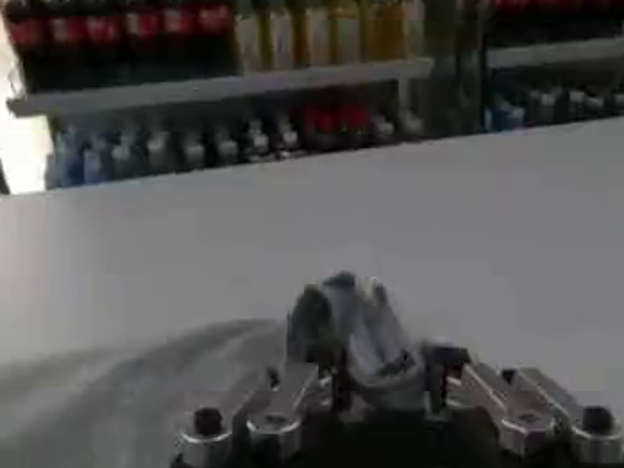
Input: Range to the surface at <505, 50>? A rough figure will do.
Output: roughly 130 cm
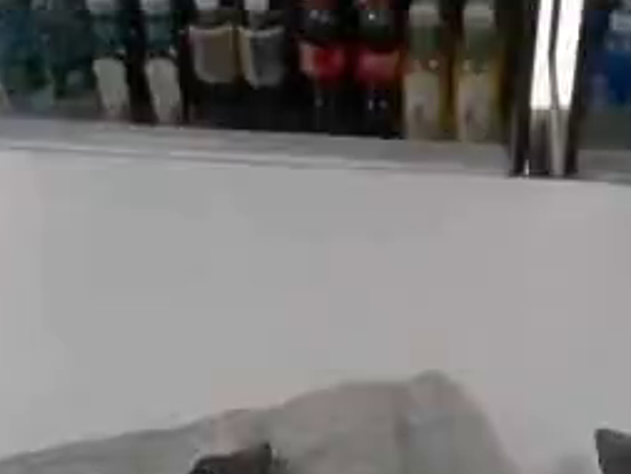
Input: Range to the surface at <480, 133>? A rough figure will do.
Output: roughly 112 cm
